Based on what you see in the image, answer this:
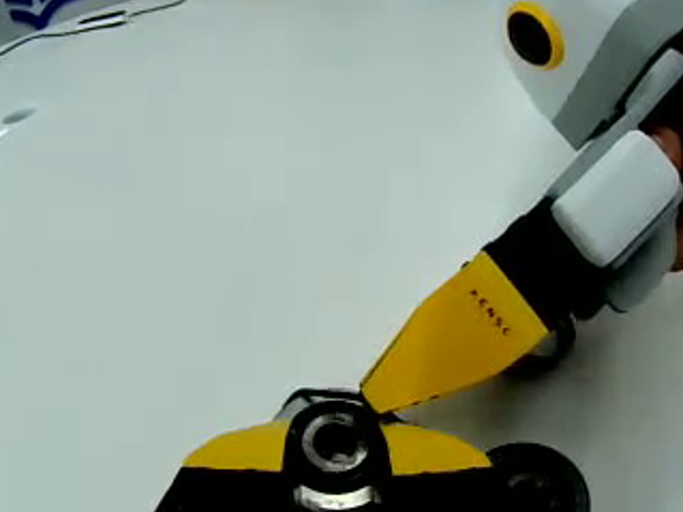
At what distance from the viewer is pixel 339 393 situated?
0.442 ft

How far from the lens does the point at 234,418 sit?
15.0cm

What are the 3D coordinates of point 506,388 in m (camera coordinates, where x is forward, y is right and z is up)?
(0.160, 0.062, -0.051)

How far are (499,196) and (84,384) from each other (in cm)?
23.8

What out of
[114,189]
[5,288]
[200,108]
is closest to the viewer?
[5,288]

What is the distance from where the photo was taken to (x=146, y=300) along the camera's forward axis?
0.19 metres

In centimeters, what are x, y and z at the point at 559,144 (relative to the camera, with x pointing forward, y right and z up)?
(31.6, 17.0, 8.3)

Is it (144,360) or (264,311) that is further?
(264,311)

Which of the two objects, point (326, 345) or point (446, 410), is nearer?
point (446, 410)

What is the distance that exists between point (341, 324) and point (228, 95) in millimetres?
279

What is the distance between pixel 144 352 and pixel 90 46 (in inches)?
24.97

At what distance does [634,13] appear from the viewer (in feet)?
0.33

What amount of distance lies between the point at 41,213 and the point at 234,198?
128 millimetres

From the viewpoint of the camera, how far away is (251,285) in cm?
20.1

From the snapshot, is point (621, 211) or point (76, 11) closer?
point (621, 211)

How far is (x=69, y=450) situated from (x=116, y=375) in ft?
0.12

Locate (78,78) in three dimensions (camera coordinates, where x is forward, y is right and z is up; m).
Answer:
(0.450, -0.319, 0.208)

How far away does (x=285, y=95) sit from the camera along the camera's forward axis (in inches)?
14.87

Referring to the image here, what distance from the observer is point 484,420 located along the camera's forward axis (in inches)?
5.90

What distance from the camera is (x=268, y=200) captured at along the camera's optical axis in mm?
252

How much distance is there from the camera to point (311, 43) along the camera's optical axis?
515 mm

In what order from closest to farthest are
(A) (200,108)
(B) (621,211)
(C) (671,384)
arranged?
(B) (621,211), (C) (671,384), (A) (200,108)

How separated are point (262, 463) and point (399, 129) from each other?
278 mm
